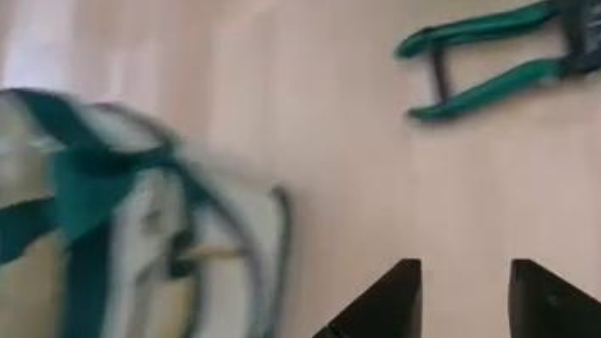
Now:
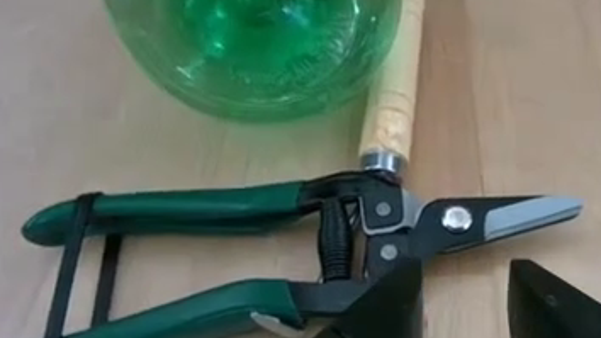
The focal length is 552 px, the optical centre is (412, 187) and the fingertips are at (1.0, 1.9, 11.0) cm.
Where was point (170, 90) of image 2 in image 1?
out of view
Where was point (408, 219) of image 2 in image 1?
out of view
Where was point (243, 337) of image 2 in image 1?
[532, 91]
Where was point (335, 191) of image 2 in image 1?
[565, 3]
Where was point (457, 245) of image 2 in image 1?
out of view
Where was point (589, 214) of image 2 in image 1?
out of view
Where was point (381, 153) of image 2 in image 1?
out of view
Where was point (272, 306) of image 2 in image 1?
[544, 73]
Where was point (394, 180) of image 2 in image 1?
out of view
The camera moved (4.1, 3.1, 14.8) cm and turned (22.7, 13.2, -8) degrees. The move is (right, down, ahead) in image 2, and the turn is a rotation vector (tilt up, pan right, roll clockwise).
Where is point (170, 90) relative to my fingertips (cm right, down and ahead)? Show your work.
Match in image 1: out of view, so can't triangulate
Depth by eye ~ 17.5 cm
Right of the camera = (x - centre x) * depth / focal length = (170 - 412) * 17.5 / 552 = -7.7 cm
Down from the camera = (y - centre y) * depth / focal length = (90 - 187) * 17.5 / 552 = -3.1 cm
Offset = (right, down, depth) - fingertips = (-7.7, -3.1, 17.5) - (1.0, 1.9, 11.0) = (-8.7, -5.0, 6.5) cm
Would closing now pinch that exact spot? no
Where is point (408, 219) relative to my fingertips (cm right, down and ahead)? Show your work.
Match in image 1: out of view, so can't triangulate
Depth by eye ~ 16.6 cm
Right of the camera = (x - centre x) * depth / focal length = (408 - 412) * 16.6 / 552 = -0.1 cm
Down from the camera = (y - centre y) * depth / focal length = (219 - 187) * 16.6 / 552 = 1.0 cm
Offset = (right, down, depth) - fingertips = (-0.1, 1.0, 16.6) - (1.0, 1.9, 11.0) = (-1.1, -0.9, 5.6) cm
Would closing now pinch that exact spot? no
